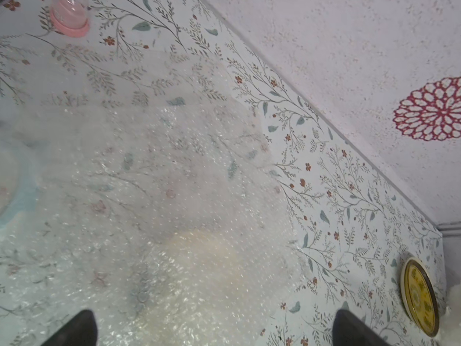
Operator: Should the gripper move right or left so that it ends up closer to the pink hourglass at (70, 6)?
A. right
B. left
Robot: B
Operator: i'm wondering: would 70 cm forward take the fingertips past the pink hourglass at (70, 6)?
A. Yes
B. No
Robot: A
